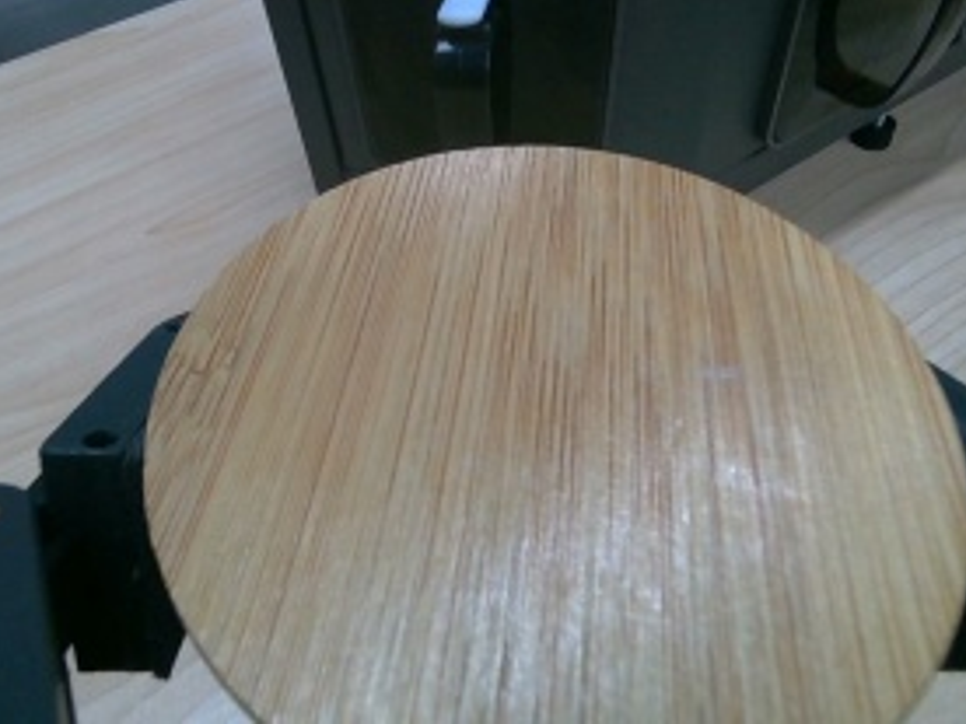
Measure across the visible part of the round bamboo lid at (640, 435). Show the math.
Physical span: about 7.3 cm
Opposite edges: (152, 431), (957, 438)
Span in the image = sqrt((957 - 152)^2 + (438 - 431)^2) = 805 px
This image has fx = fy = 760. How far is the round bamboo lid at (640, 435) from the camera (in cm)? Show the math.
Depth = focal length * physical span / span in the image = 760 * 7.3 / 805 = 6.9 cm
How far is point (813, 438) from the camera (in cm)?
6.7
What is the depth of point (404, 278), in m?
0.081
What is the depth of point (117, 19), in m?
1.681
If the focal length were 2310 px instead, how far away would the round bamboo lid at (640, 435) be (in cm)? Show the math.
Depth = focal length * physical span / span in the image = 2310 * 7.3 / 805 = 20.9 cm
